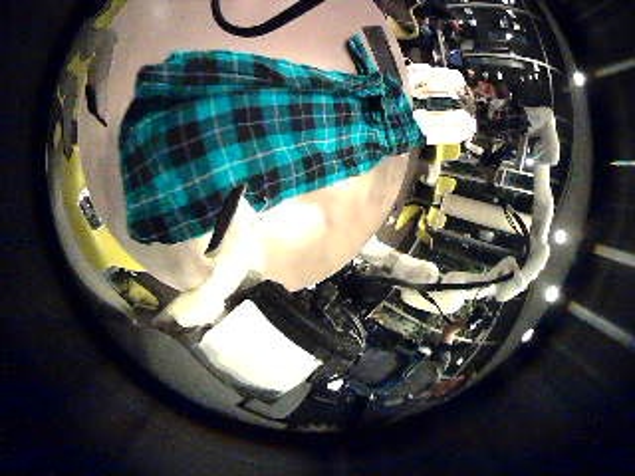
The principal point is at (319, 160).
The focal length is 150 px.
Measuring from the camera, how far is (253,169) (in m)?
0.18

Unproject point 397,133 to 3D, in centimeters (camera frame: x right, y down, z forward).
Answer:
(20.6, -7.1, 36.7)

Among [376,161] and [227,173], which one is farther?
[376,161]

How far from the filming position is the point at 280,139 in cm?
21.0

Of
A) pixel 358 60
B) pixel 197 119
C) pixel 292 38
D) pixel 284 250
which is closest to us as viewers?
pixel 197 119

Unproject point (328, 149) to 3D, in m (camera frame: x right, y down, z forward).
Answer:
(0.016, -0.020, 0.275)

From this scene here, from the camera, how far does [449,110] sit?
67.7 centimetres

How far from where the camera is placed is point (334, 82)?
0.23m

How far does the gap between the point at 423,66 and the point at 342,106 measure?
84.2cm

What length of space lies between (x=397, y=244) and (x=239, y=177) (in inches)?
150.35

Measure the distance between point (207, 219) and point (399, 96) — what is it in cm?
47.9

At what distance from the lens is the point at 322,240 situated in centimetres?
32.0

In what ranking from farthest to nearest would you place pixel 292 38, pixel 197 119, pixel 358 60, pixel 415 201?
pixel 415 201 > pixel 358 60 > pixel 292 38 > pixel 197 119

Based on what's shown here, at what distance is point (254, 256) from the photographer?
0.23 meters

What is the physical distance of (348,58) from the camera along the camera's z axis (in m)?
0.29

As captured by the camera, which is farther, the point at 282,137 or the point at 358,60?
the point at 358,60

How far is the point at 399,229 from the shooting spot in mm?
2722

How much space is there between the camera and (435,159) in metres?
2.42

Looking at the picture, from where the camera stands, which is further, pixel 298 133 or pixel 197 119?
pixel 298 133

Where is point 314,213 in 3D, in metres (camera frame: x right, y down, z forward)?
(-0.011, 0.106, 0.293)

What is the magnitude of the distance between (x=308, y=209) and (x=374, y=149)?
200mm

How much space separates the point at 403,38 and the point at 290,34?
2266 mm

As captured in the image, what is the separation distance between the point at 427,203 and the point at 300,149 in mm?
3236
